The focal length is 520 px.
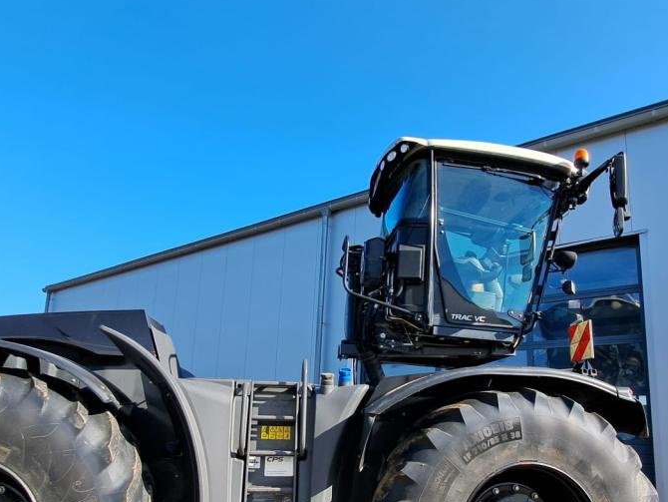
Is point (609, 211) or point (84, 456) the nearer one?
point (84, 456)

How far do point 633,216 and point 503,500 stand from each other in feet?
16.4

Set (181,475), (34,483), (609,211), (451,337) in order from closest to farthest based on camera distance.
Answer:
1. (34,483)
2. (181,475)
3. (451,337)
4. (609,211)

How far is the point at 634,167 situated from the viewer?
258 inches

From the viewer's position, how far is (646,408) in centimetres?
580

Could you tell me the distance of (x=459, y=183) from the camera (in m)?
3.66

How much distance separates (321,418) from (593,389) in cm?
162

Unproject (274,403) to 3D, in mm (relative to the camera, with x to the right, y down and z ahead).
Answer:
(-325, 880, 2869)

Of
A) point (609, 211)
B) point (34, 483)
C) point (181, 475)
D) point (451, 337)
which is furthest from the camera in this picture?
point (609, 211)

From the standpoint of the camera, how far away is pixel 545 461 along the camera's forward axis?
255 cm

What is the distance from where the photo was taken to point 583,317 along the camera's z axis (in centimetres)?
650

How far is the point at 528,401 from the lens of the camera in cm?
270

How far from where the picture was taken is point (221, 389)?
9.31 ft

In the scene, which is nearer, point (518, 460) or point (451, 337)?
point (518, 460)

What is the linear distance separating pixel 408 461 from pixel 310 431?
0.59 metres

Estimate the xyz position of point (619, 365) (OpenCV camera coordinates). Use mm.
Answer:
(3523, 1429, 6033)

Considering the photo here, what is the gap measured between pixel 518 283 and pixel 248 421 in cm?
211

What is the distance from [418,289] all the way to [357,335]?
1051 mm

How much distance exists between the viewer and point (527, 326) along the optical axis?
360cm

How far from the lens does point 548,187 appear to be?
3706 millimetres

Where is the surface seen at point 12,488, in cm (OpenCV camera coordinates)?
(-155, 117, 247)

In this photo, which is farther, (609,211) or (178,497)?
(609,211)

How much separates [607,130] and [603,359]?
2.97 m
